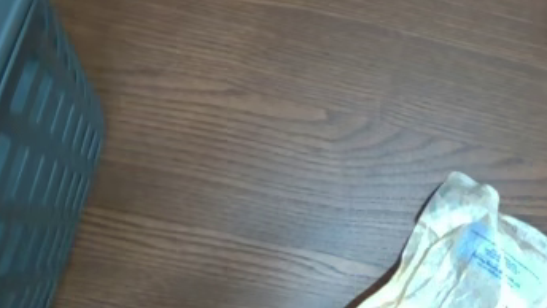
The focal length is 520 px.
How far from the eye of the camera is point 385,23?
0.474 meters

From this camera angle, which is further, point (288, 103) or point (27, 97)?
point (288, 103)

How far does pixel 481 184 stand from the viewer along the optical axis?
1.439ft

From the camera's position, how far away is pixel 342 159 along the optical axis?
0.448m

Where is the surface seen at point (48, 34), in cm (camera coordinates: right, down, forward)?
(-10.5, -5.6, 25.8)

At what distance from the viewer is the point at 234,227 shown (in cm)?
43.4

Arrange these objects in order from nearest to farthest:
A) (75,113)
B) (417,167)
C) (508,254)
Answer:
(75,113), (508,254), (417,167)

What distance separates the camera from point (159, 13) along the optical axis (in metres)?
0.467

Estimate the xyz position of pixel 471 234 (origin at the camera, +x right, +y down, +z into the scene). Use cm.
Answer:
(16.7, 6.7, 41.6)

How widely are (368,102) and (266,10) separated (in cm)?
12.3

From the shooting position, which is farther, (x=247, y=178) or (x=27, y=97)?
(x=247, y=178)

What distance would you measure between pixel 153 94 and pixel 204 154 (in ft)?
0.220

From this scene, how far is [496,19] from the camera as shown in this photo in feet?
1.572

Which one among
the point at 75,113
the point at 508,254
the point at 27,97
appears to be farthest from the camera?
the point at 508,254

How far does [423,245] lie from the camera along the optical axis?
0.427m

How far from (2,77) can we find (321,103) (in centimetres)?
30.7

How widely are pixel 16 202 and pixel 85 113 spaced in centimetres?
9.2

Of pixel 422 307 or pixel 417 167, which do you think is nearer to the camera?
pixel 422 307

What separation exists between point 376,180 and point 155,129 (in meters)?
0.193

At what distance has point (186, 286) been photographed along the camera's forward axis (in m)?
0.424

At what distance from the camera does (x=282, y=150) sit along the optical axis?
0.448 meters

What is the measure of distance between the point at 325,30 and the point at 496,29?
166mm

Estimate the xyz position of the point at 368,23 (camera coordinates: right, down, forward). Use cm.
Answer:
(8.8, -12.0, 47.3)
